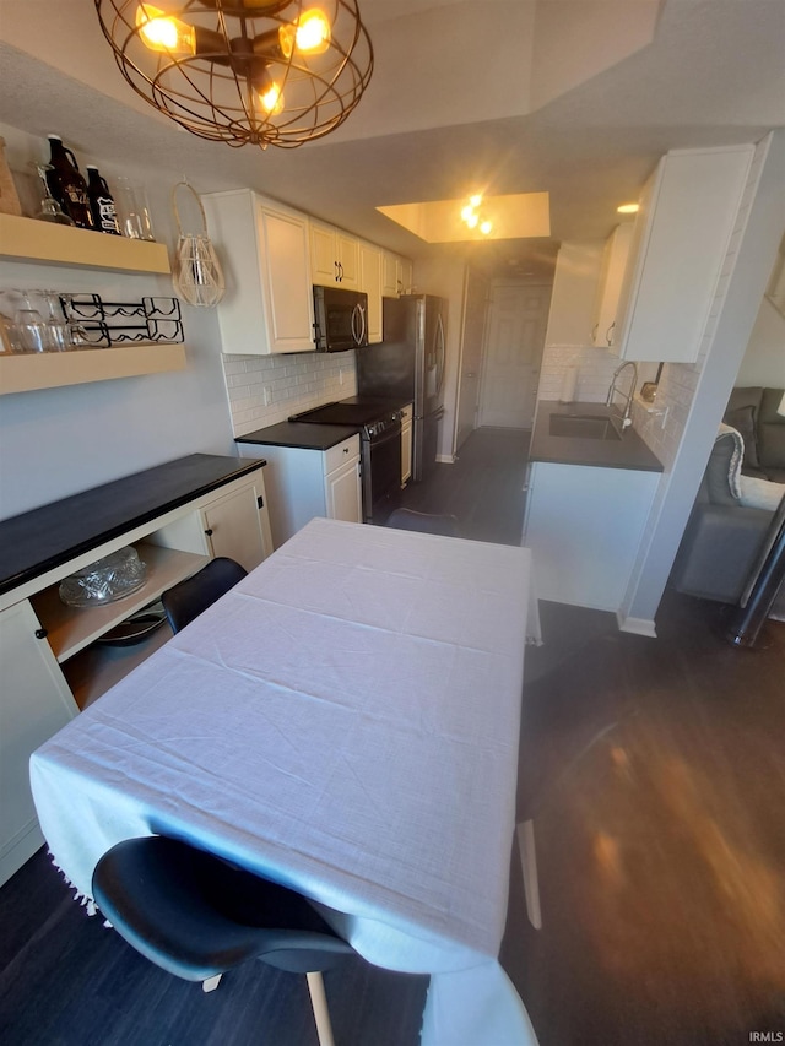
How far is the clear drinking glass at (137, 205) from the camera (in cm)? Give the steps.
Edges: (126, 178), (138, 239)
Actual size ≈ 25.3 cm
Size in pixels = √((138 - 126)² + (239 - 178)²) = 62 px
Focal length ≈ 420 px
Depth = focal length × actual size / size in pixels = 420 × 25.3 / 62 = 171.4 cm
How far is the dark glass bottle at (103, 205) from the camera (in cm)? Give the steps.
Edges: (95, 167), (108, 233)
Actual size ≈ 26.0 cm
Size in pixels = √((108 - 95)² + (233 - 167)²) = 67 px
Depth = focal length × actual size / size in pixels = 420 × 26.0 / 67 = 163.0 cm
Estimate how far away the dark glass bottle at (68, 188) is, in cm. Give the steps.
Edges: (47, 136), (88, 229)
Actual size ≈ 36.4 cm
Size in pixels = √((88 - 47)² + (229 - 136)²) = 102 px
Depth = focal length × actual size / size in pixels = 420 × 36.4 / 102 = 149.9 cm
